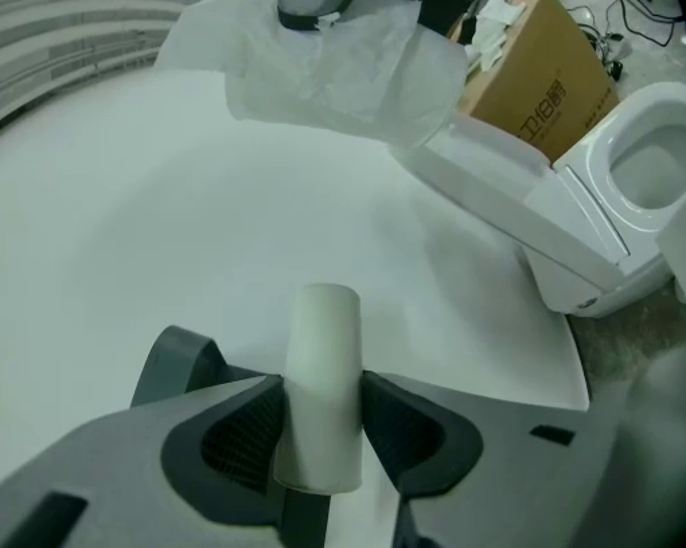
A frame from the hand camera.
* **line length pixel <335, 411> to the tube at <323, 375> (millimeters):** 20
* **pixel <156, 285> distance from pixel <471, 265> (millimeters):** 472
* **camera depth of the tube at <323, 375> (millimeters):** 95
* **measured depth of pixel <140, 318> (millimeters):** 132
* **pixel <375, 203> compared to pixel <156, 285>, nearer:** pixel <156, 285>
